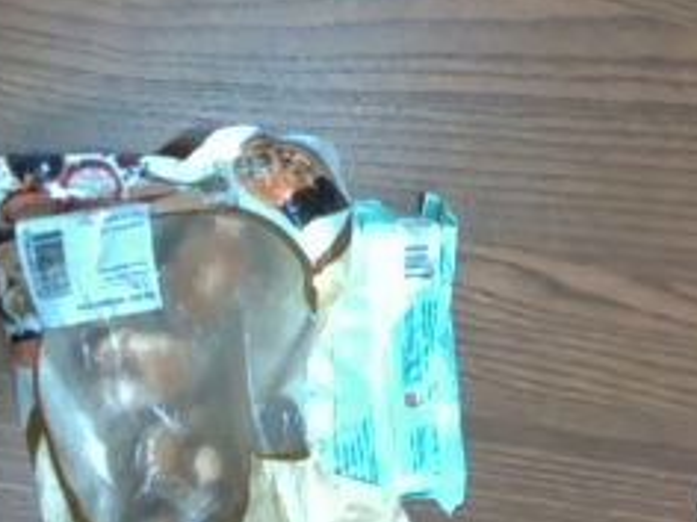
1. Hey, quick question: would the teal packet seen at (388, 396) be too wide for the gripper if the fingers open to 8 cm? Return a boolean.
false
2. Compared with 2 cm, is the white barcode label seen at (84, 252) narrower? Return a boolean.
false
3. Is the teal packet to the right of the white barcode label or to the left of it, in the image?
right
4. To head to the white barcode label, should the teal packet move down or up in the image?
up
